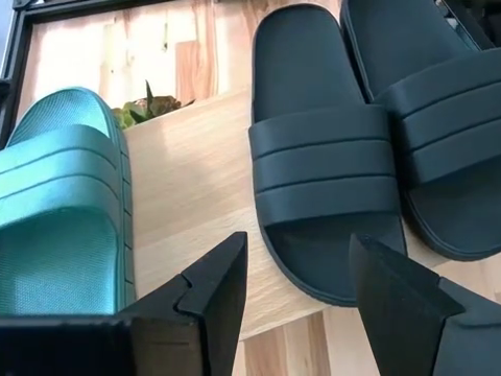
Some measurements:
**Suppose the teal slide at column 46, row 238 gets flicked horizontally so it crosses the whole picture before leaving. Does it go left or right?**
Right.

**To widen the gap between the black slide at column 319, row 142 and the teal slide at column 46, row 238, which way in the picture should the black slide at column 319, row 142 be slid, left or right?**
Right.

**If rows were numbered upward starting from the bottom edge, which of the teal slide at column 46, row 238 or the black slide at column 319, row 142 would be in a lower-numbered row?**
The teal slide.

